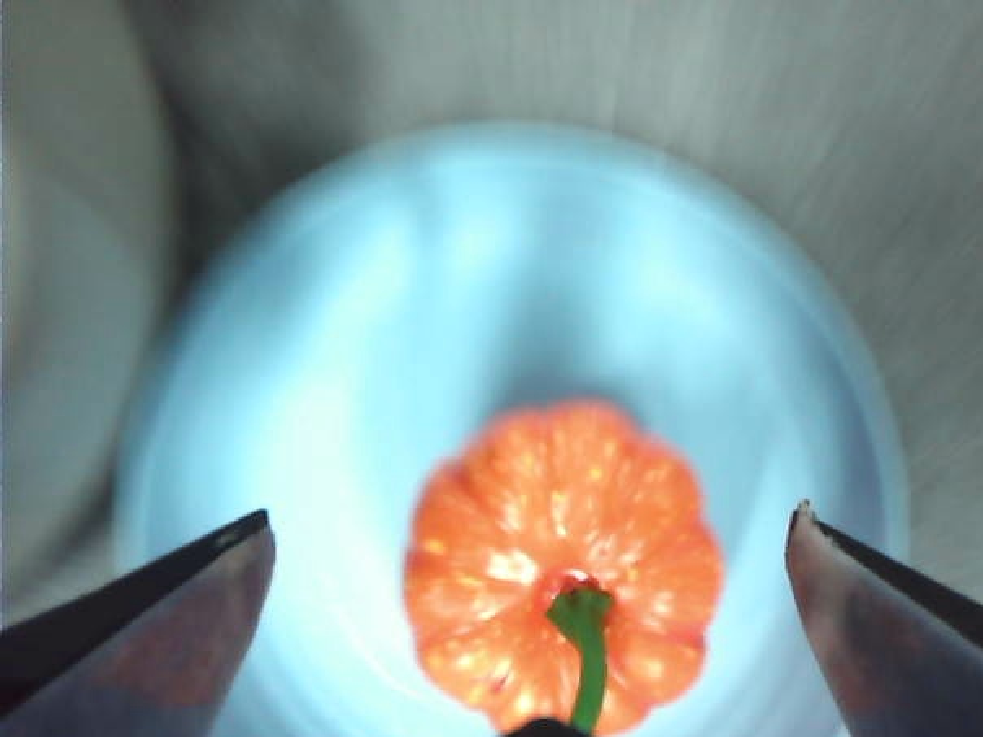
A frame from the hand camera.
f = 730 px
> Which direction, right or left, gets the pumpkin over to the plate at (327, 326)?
Left
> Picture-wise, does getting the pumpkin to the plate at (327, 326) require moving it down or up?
Up
